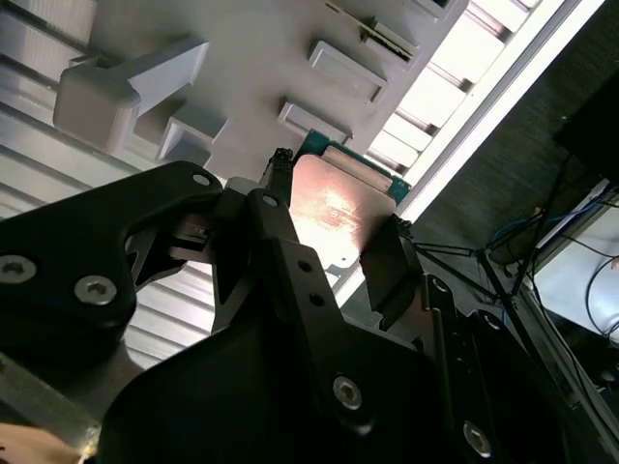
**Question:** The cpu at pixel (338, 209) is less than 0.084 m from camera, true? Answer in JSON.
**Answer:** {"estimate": false}

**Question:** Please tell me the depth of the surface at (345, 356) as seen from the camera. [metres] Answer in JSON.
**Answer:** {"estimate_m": 0.069}

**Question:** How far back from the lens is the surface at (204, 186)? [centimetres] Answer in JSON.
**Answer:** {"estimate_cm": 10.3}

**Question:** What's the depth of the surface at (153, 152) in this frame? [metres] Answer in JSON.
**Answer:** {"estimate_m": 0.326}

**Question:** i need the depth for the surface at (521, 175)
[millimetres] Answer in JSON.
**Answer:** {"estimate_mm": 1206}

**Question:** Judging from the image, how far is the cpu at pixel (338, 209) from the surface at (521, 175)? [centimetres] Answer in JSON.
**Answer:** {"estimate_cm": 126.1}

